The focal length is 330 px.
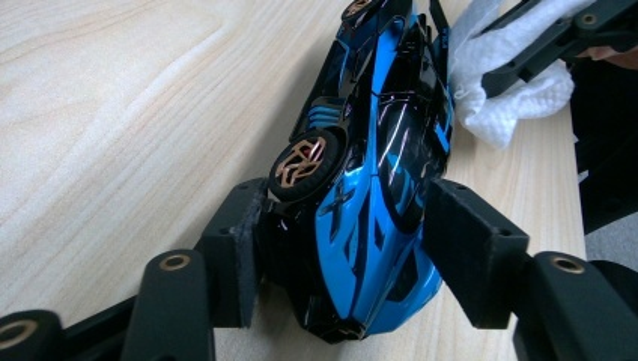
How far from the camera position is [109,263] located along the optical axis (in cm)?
9.6

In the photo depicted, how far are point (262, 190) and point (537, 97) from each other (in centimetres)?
14.2

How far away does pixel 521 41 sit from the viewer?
0.479 ft

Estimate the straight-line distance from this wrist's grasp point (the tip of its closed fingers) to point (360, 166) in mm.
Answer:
34

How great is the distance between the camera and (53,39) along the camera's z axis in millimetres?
122

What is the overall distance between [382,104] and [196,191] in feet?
0.23

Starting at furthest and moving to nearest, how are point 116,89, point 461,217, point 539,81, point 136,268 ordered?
1. point 539,81
2. point 116,89
3. point 136,268
4. point 461,217

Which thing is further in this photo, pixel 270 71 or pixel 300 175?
pixel 270 71

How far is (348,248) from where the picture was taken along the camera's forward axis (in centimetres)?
7.9

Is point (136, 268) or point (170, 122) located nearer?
point (136, 268)

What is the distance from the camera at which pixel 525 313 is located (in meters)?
0.07

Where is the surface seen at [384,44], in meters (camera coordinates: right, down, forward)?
(0.020, -0.041, 0.099)

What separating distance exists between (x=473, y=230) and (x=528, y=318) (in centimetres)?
2.0

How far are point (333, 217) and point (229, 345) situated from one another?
55 millimetres

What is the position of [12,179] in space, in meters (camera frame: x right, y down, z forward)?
(-0.091, 0.000, 0.096)

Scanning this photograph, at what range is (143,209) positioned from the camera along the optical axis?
0.11 metres

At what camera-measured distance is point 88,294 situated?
9.0cm

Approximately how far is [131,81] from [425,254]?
4.85 inches

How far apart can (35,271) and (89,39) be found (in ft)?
0.30

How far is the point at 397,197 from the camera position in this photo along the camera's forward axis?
0.09 m

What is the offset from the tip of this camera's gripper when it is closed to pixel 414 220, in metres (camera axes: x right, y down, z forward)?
(0.017, 0.004, -0.021)

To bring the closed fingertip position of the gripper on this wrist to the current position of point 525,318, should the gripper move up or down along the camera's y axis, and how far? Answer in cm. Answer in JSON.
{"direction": "down", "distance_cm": 2.0}

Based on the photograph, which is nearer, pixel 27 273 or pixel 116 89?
pixel 27 273

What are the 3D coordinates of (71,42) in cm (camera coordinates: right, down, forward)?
(-9.5, -5.3, 12.4)

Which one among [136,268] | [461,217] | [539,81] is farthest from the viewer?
[539,81]

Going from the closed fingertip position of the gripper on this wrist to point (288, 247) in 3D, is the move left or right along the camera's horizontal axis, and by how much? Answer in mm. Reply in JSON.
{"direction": "left", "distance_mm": 17}

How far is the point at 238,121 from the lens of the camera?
0.446 ft
